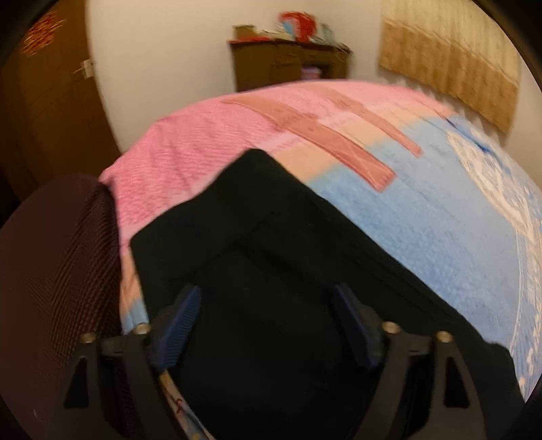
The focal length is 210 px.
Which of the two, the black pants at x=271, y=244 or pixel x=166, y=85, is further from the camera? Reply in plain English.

Of the black pants at x=271, y=244 and pixel x=166, y=85, the more remote from the camera is pixel x=166, y=85.

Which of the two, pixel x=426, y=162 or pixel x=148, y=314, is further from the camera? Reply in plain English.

Of pixel x=426, y=162 and pixel x=148, y=314, the more remote from the camera is pixel x=426, y=162.

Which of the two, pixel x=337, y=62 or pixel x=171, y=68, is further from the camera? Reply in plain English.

Of pixel x=337, y=62 and pixel x=171, y=68, the more remote from the camera is pixel x=337, y=62.

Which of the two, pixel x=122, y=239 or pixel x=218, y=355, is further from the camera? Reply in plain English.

Of pixel x=122, y=239 and pixel x=218, y=355, the more remote from the camera is pixel x=122, y=239.

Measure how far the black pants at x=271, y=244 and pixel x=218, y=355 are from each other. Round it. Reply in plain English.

A straight line from the black pants at x=271, y=244 to pixel x=218, y=355 would be 3 in long.

